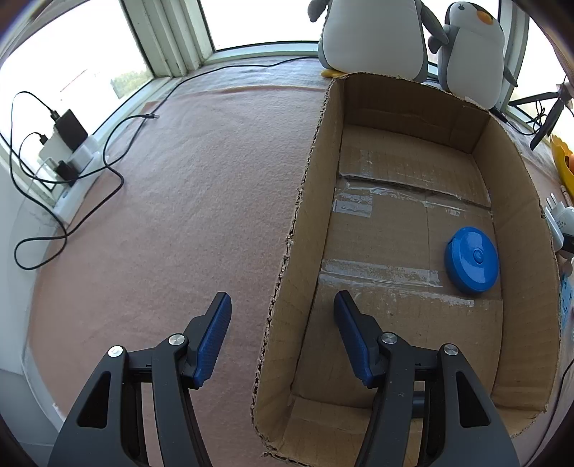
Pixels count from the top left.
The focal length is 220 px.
does the camera sit more than 0.1 metres from the spot at pixel (335, 147)
A) No
B) Yes
B) Yes
does the camera sit more than 0.3 metres from the spot at pixel (263, 120)
A) No
B) Yes
A) No
does the camera sit more than 0.08 metres from the spot at pixel (233, 223)
A) Yes
B) No
A) Yes
does the camera sit more than 0.3 metres from the spot at pixel (441, 257)
A) Yes
B) No
B) No
does the camera sit more than 0.25 metres from the spot at pixel (132, 248)
A) No
B) Yes
A) No
does the camera sit more than 0.11 metres from the spot at pixel (127, 364)
A) No
B) Yes
A) No
